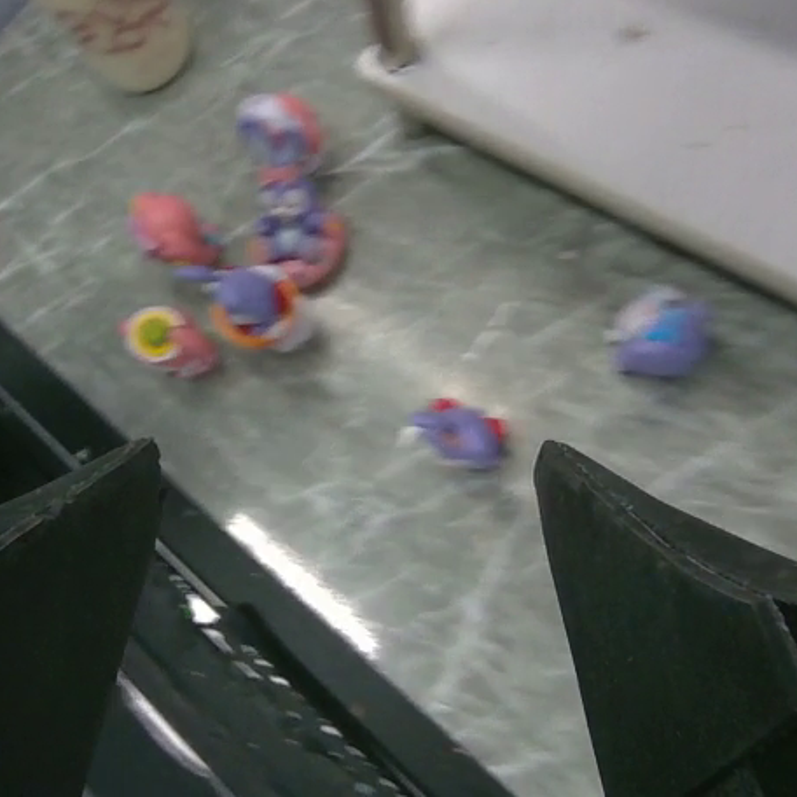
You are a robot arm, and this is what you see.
The hand is nearer to either the beige pump bottle at pixel (126, 23) or the pink toy at pixel (170, 233), and that one is the pink toy.
